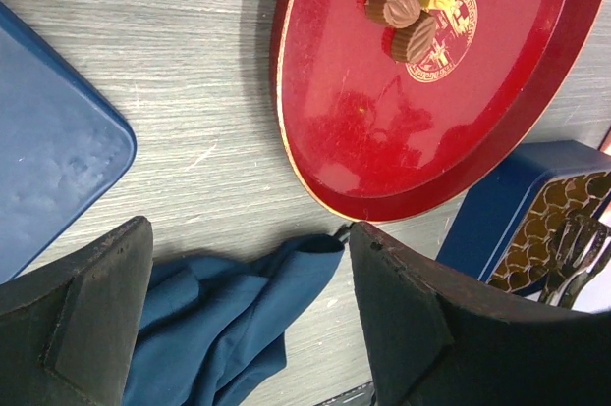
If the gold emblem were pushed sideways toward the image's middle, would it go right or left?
left

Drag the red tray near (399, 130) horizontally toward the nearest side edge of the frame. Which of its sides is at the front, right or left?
right

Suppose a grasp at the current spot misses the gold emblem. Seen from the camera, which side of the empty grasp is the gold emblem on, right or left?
right

